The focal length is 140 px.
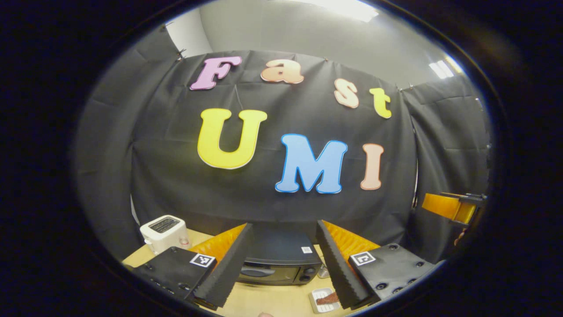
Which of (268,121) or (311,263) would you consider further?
(268,121)

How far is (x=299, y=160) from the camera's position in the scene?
0.67 meters

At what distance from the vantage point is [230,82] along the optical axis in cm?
64.1

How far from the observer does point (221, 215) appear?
62.8cm

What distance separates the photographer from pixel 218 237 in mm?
111

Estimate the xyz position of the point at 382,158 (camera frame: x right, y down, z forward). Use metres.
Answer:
(0.631, -0.024, 0.725)

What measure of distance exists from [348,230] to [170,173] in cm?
109.8

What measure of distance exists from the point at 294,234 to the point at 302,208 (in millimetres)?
173

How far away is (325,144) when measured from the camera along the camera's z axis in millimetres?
685

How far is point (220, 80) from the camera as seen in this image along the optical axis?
2.084 ft

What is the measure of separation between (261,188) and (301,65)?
84.7cm

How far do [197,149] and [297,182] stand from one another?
53.9 cm

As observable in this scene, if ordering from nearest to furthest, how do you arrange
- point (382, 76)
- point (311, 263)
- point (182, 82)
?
point (311, 263) < point (182, 82) < point (382, 76)

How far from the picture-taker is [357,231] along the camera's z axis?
69.2 centimetres

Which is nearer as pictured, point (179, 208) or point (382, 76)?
point (179, 208)

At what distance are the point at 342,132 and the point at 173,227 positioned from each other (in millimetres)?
981

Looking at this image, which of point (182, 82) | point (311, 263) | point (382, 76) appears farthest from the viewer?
point (382, 76)

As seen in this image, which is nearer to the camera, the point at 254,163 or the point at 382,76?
the point at 254,163

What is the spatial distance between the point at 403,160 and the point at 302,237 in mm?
842

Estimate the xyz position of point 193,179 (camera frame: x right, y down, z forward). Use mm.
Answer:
(-455, 104, 614)

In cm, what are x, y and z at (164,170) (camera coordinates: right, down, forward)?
(-67.1, 5.6, 59.7)

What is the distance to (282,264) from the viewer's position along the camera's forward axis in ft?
1.01

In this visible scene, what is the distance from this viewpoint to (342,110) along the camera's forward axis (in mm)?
695
